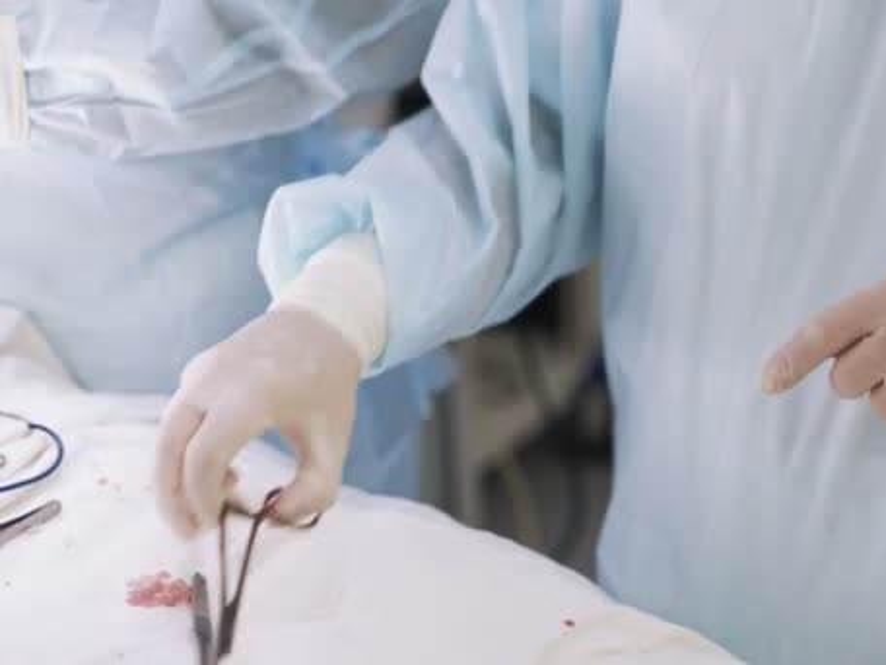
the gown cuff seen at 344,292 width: 66 mm
